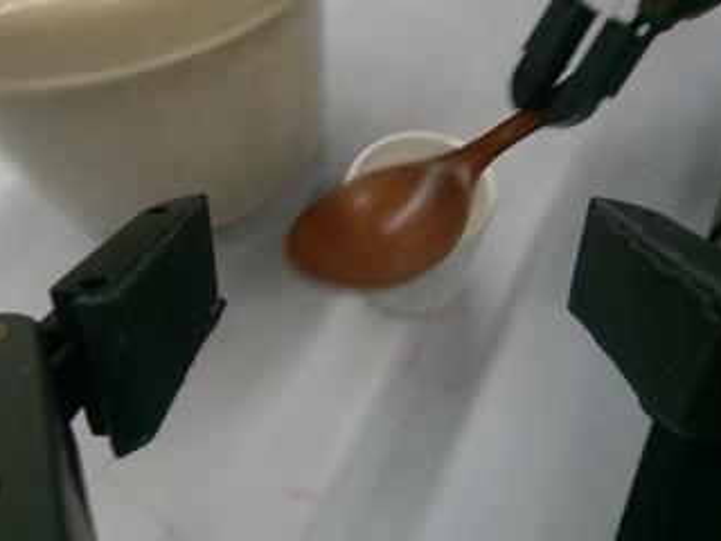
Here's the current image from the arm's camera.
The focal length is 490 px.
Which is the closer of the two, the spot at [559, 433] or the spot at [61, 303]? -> I'd say the spot at [61, 303].
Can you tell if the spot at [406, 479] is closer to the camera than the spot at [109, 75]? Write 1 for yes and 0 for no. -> 0
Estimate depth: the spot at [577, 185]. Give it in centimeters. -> Looks like 29.2 cm.
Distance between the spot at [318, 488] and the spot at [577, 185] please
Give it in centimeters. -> ~22.3 cm
